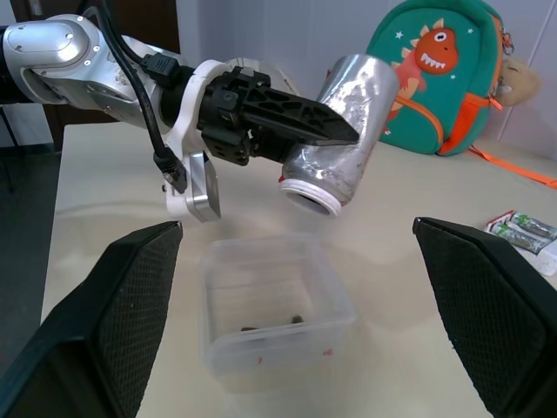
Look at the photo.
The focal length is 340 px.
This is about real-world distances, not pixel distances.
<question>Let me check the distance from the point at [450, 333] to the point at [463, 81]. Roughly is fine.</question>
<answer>About 59 cm.</answer>
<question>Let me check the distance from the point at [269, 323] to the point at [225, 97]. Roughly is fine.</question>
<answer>About 17 cm.</answer>
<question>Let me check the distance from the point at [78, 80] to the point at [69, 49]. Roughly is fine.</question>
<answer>About 2 cm.</answer>
